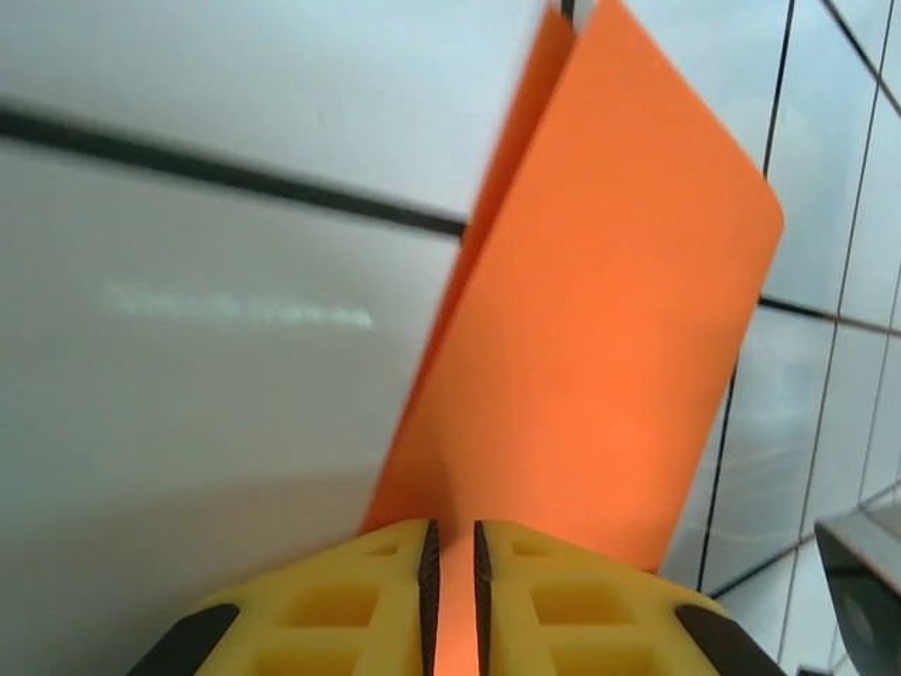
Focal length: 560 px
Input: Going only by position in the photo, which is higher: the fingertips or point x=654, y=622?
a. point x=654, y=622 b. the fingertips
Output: b.
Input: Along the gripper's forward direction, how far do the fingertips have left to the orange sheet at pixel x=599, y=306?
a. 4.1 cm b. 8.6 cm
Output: a.
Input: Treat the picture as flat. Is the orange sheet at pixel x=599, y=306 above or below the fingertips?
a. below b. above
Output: b.
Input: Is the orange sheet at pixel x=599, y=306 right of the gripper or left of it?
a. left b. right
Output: b.
